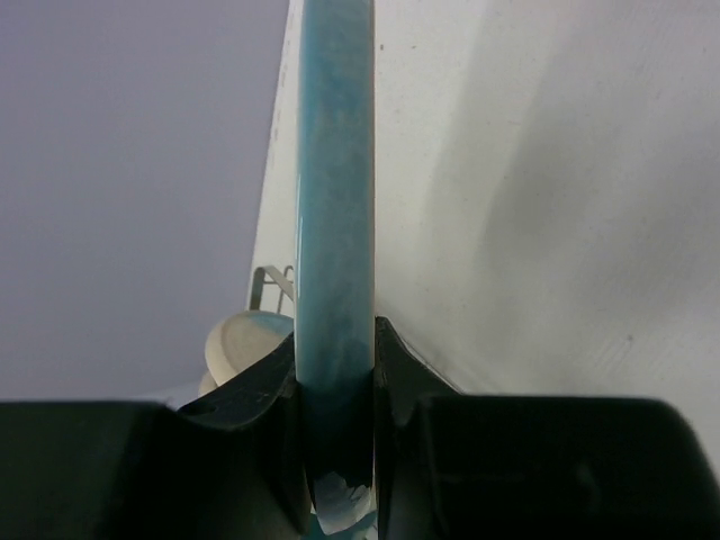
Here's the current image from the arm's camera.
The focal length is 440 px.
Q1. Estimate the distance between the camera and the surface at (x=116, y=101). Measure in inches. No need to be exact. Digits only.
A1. 20

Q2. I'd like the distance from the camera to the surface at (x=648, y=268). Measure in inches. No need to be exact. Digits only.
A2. 11

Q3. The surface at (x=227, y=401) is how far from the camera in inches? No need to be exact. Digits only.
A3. 3

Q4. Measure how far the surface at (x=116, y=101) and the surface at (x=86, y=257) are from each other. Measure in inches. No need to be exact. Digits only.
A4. 8

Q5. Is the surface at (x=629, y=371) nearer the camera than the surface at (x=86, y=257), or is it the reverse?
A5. surface at (x=629, y=371)

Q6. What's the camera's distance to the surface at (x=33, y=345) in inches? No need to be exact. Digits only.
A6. 23

